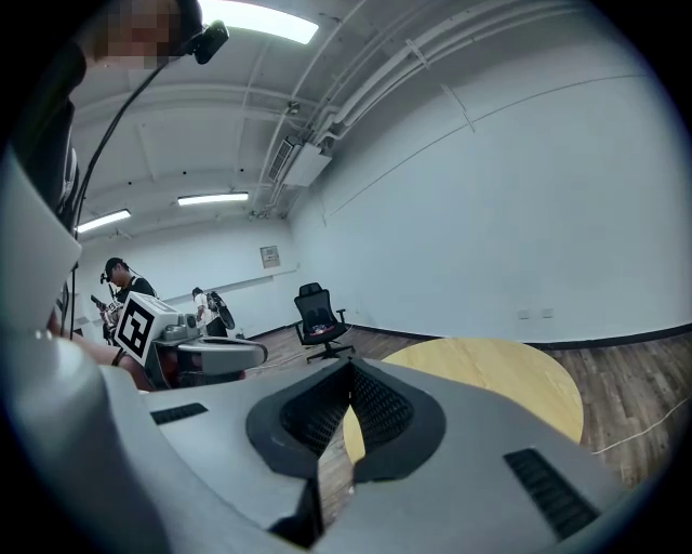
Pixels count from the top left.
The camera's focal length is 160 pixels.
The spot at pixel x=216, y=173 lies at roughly 2.22 metres from the camera.
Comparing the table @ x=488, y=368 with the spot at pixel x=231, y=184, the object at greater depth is the spot at pixel x=231, y=184.
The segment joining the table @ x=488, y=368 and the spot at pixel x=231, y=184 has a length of 4.04 metres.
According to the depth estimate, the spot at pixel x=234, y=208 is 3.27 metres from the camera.
